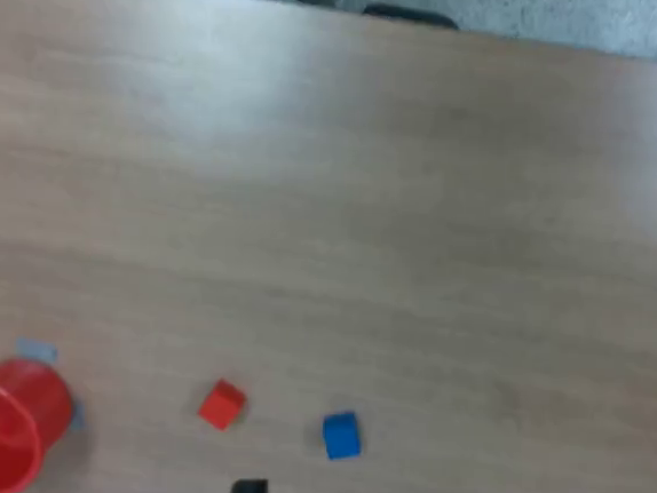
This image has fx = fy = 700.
Estimate the distance that separates the surface at (561,16) and the surface at (102,265).

I get 0.895 meters.

Could you figure out which of the surface at (467,9) and the surface at (297,350) is farther away?

The surface at (467,9) is further.

how about the surface at (374,362), is it farther than 0.88 meters from the camera

No.

Estimate the real-world distance between the surface at (272,142) and the surface at (374,362).

Close to 0.188 meters.

Figure out whether the surface at (561,16) or the surface at (102,265) is nearer the camera.

That's the surface at (102,265).

Compute the depth of the surface at (272,142) in camera coordinates.

Somewhere near 0.523 meters.

From the camera, how far is the surface at (331,429)?

About 0.538 meters.

